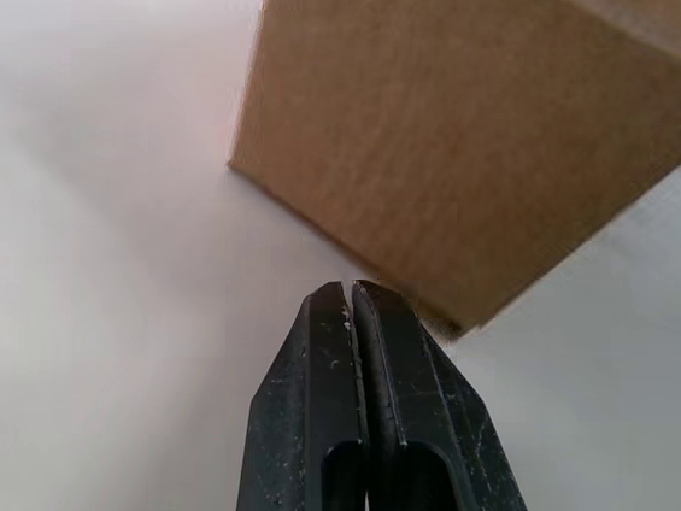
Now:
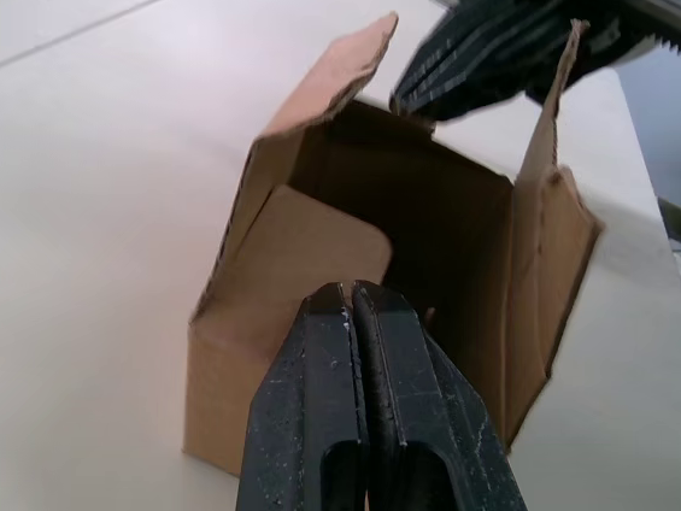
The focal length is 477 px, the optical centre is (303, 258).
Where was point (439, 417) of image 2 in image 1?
on the gripper
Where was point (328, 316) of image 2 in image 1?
on the gripper
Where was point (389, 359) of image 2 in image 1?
on the gripper
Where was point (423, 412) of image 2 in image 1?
on the gripper
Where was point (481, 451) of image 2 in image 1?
on the gripper
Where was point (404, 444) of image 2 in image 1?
on the gripper
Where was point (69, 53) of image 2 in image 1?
out of view
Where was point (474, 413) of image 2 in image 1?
on the gripper
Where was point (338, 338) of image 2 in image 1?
on the gripper
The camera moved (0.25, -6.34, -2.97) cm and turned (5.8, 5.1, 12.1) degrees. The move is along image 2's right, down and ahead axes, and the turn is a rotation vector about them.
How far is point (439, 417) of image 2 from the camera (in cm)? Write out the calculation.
Match in image 1: it moves with the camera, so can't triangulate
Depth by eye ≈ 5.9 cm
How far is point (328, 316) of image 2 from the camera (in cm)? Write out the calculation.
Match in image 1: it moves with the camera, so can't triangulate
Depth by eye ≈ 7.6 cm
